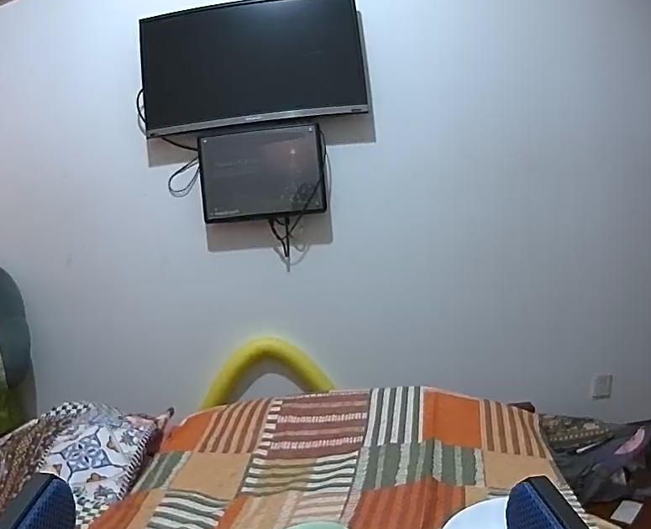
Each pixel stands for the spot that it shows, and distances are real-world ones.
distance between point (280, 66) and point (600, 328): 4.8ft
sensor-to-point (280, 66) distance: 5.2ft
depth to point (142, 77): 5.2ft
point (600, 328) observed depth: 5.7ft
